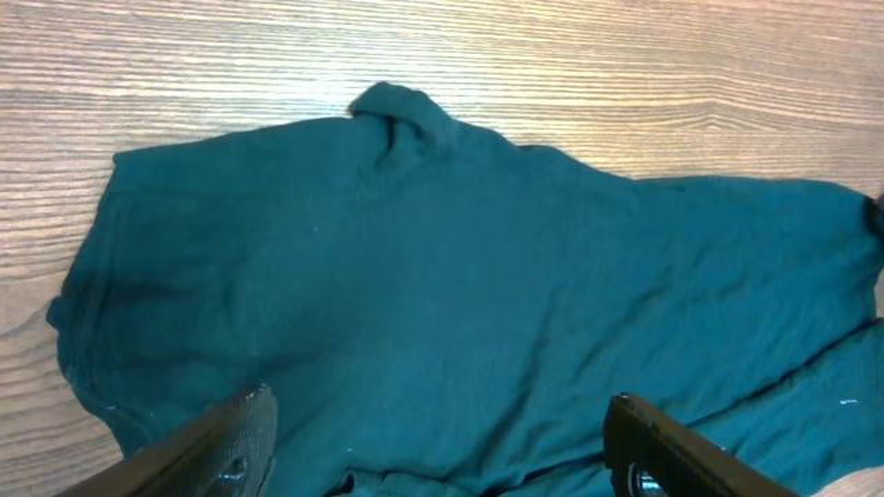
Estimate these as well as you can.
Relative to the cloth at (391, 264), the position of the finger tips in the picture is lower.
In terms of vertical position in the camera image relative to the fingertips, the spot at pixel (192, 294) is further up.
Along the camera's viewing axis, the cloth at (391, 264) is 27 centimetres out.
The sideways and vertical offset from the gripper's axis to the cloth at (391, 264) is 3 centimetres to the left and 5 centimetres down.
